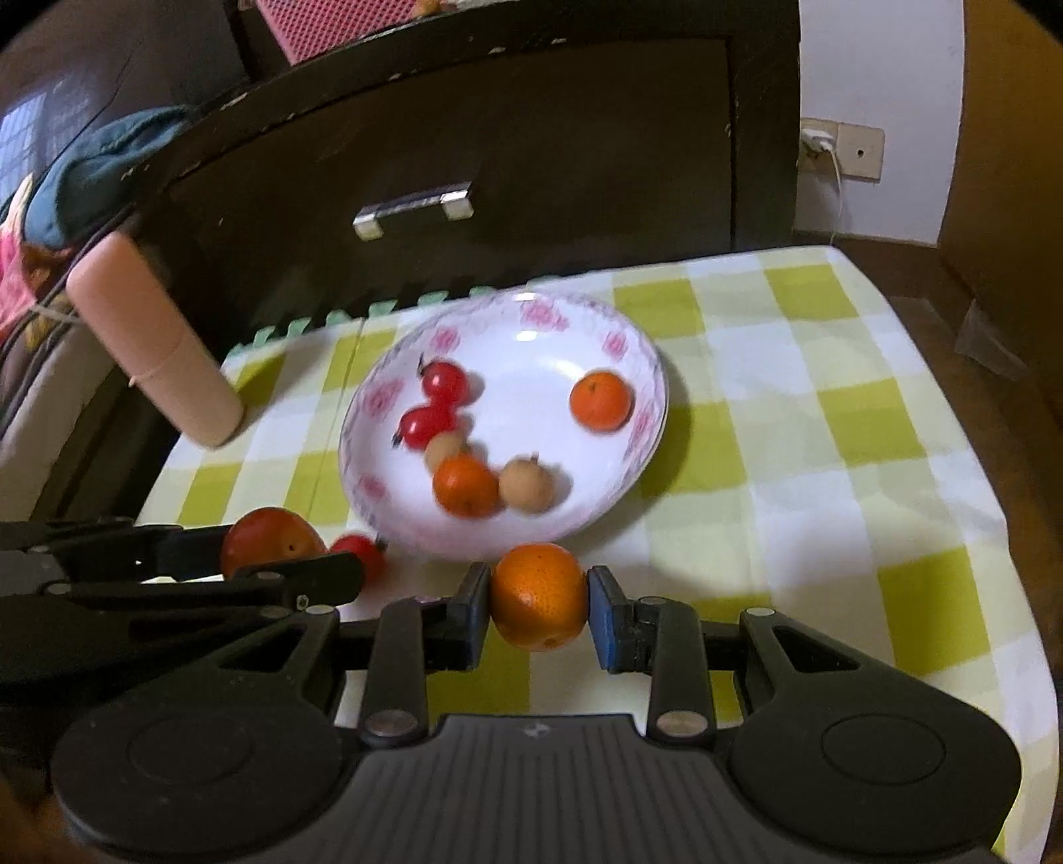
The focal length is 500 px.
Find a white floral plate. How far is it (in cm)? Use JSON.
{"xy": [525, 346], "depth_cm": 31.0}
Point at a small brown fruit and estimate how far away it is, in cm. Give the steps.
Pixel: (525, 484)
Endpoints: (521, 457), (531, 513)
Apparent size = √((531 − 521)² + (513 − 457)²) = 57 px
Actual size ≈ 2.7 cm
Depth = focal length × actual size ÷ apparent size = 500 × 2.7 ÷ 57 = 23.7 cm
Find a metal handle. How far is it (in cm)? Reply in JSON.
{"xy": [456, 202], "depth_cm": 30.1}
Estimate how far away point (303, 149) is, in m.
0.280
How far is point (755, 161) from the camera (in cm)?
26.4
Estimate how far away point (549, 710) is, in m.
0.197
